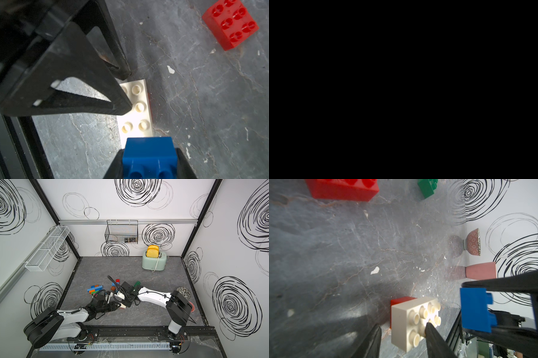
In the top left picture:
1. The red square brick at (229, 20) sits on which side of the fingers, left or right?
I'd say right.
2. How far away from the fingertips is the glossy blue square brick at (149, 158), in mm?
Something like 20 millimetres.
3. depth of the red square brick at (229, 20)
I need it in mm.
The camera is 138 millimetres from the red square brick at (229, 20).
